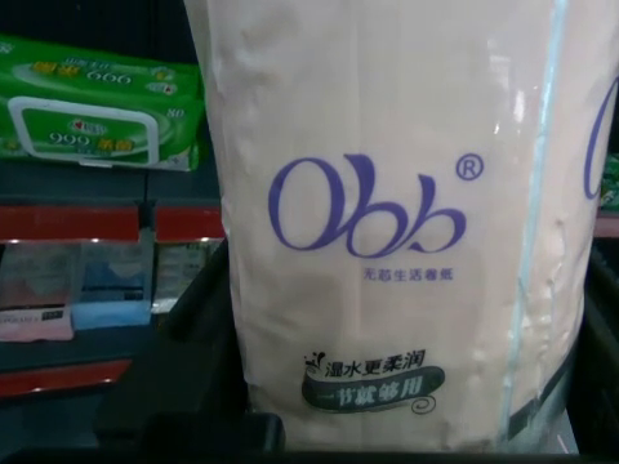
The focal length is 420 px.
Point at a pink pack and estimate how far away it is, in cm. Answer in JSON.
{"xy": [30, 315], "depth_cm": 67.1}
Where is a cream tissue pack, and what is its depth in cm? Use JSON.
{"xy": [410, 114], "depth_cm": 5.9}
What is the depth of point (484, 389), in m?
0.07
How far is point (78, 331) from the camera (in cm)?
70.5
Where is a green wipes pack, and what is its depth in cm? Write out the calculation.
Pixel: (75, 105)
Opposite edges: (68, 161), (80, 49)
Size in the image = √((80 − 68)² + (161 − 49)²) = 113 px
True size ≈ 10.4 cm
Depth = focal length × true size / size in the image = 420 × 10.4 / 113 = 38.7 cm
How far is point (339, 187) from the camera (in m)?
0.06
